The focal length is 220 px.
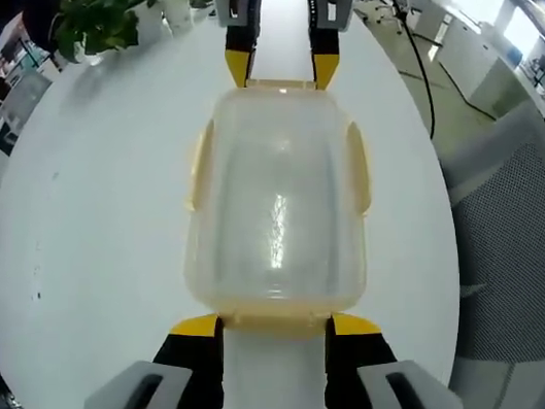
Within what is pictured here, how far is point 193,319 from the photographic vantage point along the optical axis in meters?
0.093

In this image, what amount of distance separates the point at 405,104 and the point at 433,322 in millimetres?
299

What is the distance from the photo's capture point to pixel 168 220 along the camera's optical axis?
0.205 meters

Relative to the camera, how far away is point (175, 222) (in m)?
0.205

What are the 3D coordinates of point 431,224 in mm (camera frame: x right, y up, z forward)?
(175, -20, 195)

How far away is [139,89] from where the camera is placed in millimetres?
293

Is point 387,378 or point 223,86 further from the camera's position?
point 223,86

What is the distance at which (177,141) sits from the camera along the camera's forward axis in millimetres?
241

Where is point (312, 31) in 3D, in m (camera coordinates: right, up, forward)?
(0.028, 0.133, 0.126)

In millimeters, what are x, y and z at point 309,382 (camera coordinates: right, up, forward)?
(31, -159, 145)

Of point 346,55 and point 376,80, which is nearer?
point 376,80

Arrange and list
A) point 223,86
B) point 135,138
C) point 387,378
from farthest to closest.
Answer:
1. point 223,86
2. point 135,138
3. point 387,378

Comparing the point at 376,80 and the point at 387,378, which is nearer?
the point at 387,378

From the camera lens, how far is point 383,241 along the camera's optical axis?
191 mm

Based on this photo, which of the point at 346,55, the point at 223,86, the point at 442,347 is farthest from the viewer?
the point at 346,55

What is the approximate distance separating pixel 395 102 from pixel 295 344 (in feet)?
1.099

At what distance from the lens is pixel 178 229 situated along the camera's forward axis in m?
0.202

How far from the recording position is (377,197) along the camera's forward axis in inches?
8.19

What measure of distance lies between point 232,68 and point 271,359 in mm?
252

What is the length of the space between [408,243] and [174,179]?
25.6 cm

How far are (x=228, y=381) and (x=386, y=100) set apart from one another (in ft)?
1.297

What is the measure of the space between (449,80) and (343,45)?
8.006 feet

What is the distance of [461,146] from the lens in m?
0.194
